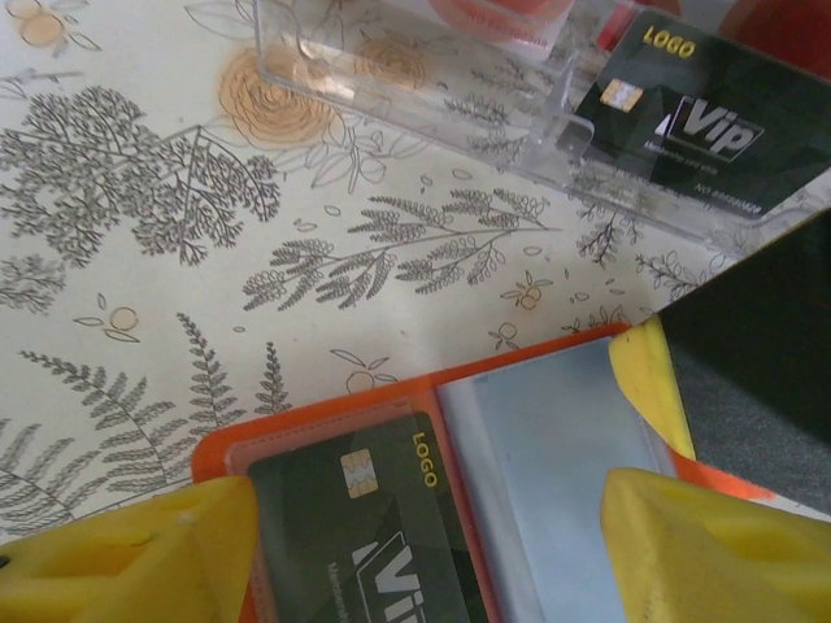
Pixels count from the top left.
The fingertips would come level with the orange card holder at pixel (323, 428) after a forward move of 4 centimetres.
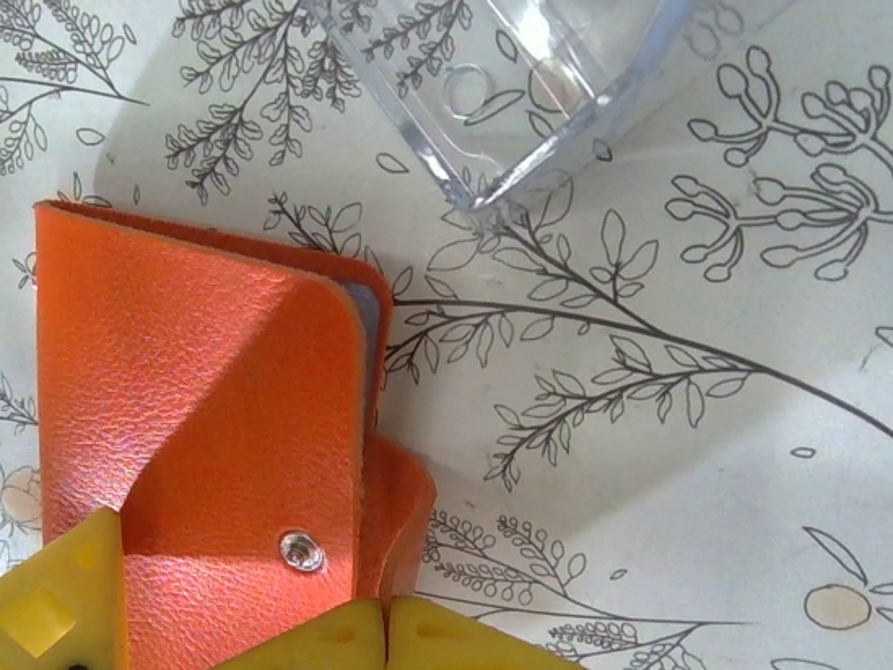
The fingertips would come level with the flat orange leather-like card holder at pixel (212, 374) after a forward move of 3 centimetres.
